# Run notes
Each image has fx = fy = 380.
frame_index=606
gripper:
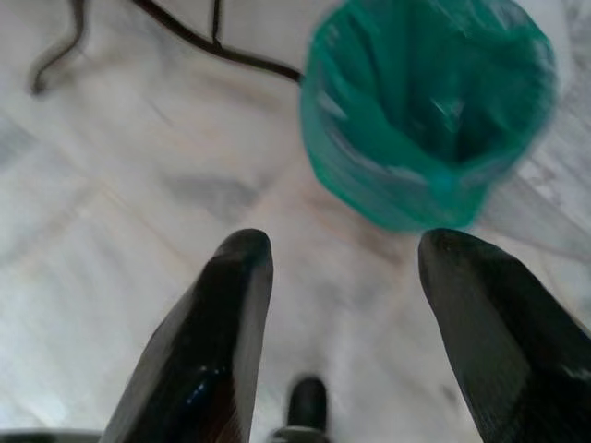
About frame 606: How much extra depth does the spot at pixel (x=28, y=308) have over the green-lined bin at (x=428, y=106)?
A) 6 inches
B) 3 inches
A) 6 inches
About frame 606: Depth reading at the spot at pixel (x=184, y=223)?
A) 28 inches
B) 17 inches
A) 28 inches
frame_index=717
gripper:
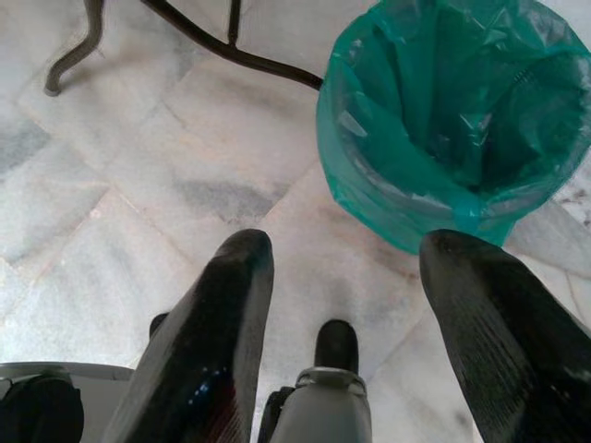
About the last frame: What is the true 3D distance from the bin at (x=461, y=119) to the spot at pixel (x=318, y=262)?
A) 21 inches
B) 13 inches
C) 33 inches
B) 13 inches
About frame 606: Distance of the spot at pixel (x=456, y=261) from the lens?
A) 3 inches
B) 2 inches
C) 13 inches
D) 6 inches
A) 3 inches
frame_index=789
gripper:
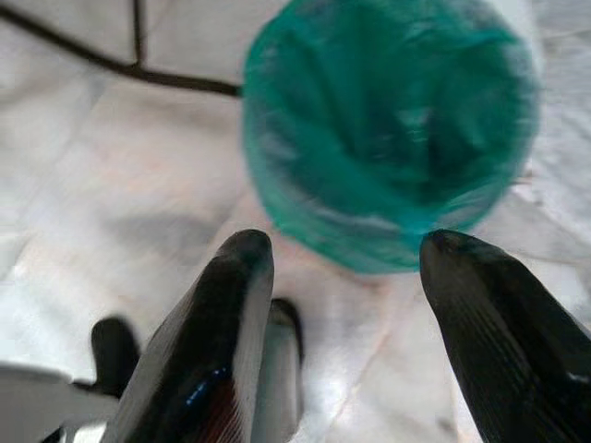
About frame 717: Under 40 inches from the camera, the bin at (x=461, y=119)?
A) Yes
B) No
A) Yes
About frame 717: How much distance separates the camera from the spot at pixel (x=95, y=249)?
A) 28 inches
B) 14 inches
A) 28 inches
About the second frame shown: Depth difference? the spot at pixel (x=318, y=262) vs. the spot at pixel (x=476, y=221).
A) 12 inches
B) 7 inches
A) 12 inches
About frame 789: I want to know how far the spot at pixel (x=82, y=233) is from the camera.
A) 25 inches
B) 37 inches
A) 25 inches
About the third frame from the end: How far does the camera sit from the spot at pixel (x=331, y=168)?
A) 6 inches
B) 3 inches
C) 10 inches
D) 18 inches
D) 18 inches
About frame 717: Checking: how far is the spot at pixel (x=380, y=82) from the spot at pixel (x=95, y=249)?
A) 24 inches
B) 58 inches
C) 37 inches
A) 24 inches
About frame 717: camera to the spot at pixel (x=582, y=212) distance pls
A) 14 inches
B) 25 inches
B) 25 inches
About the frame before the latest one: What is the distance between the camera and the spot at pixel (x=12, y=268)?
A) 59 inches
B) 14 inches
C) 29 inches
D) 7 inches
C) 29 inches
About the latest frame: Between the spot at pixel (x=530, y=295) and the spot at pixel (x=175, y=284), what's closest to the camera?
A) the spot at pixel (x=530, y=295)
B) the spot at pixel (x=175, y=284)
A) the spot at pixel (x=530, y=295)
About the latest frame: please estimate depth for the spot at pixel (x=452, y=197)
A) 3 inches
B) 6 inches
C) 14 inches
C) 14 inches
